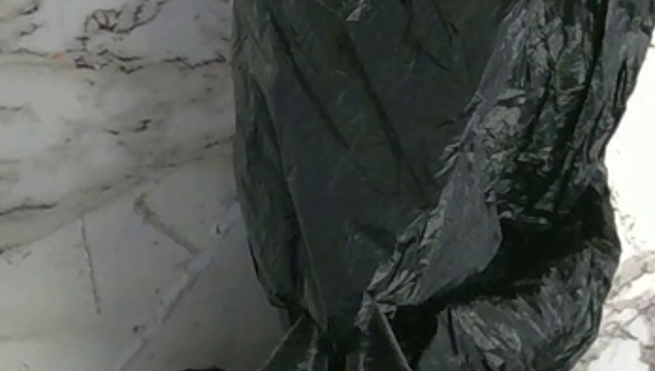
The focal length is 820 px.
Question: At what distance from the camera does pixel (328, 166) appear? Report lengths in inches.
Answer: 6

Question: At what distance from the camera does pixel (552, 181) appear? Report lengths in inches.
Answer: 8

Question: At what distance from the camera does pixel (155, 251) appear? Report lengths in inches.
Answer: 9

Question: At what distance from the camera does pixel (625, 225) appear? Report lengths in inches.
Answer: 14

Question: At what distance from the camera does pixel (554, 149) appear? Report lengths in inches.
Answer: 8

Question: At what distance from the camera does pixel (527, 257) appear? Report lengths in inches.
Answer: 8

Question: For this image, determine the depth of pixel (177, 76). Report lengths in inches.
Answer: 9

